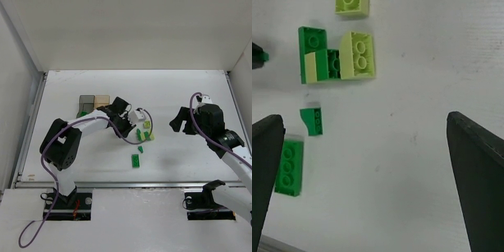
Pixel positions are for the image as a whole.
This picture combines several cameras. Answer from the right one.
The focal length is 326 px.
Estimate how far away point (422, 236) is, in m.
0.323
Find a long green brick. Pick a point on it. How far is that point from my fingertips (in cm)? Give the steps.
Where the fingertips would meet: pixel (364, 120), depth ≈ 14.9 cm
Long green brick: pixel (290, 166), depth ≈ 37.8 cm
Ahead = object depth − fingertip depth = 37.8 − 14.9 = 22.9 cm
Right of the fingertips ≈ -9.5 cm
Down from the fingertips ≈ 8.4 cm
Distance = √(ahead² + right² + down²) = √(22.9² + (-9.5)² + 8.4²) = 26.2 cm
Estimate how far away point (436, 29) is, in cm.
32.6
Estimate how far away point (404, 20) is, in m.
0.340
